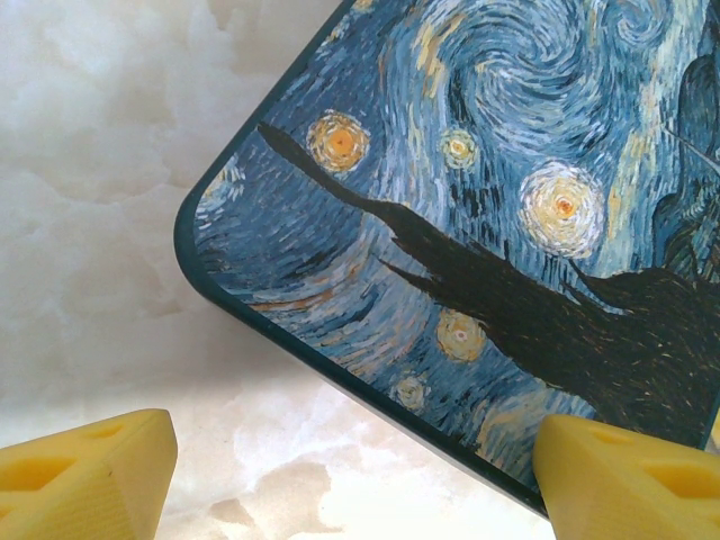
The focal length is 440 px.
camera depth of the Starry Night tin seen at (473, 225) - 9.7 centimeters
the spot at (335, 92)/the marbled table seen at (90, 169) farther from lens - The marbled table seen at (90, 169)
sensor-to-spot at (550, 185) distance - 10.2 centimeters
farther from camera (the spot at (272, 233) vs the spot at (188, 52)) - The spot at (188, 52)
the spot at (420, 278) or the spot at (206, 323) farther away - The spot at (206, 323)
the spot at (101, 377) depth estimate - 14.1 centimeters
